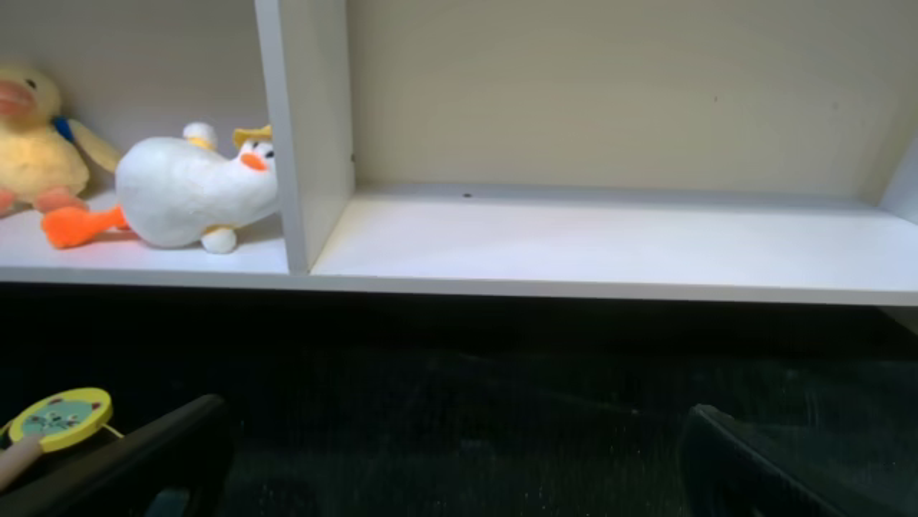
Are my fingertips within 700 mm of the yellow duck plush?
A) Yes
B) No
A)

